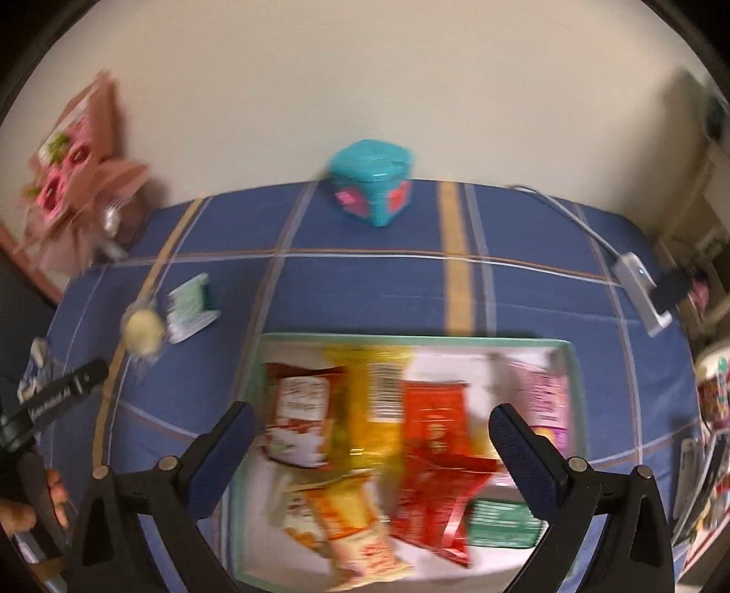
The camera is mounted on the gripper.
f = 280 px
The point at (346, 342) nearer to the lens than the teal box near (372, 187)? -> yes
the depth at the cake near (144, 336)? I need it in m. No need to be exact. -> ~0.25m
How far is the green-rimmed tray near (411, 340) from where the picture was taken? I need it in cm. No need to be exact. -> ~23cm
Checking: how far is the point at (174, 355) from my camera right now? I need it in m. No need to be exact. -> ~0.27m
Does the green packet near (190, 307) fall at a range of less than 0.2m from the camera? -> no
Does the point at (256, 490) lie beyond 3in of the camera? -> yes
